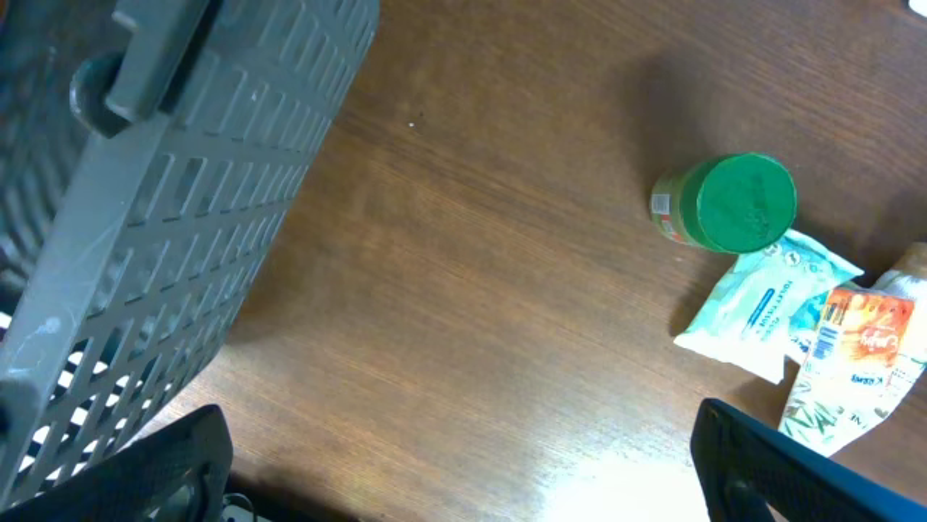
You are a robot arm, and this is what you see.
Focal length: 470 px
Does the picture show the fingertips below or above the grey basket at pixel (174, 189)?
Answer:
Below
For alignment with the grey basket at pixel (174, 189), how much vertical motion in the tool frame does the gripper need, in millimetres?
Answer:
Up 22 mm
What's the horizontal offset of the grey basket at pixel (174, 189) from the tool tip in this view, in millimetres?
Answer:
Left 104 mm
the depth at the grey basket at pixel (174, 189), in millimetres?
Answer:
168 mm
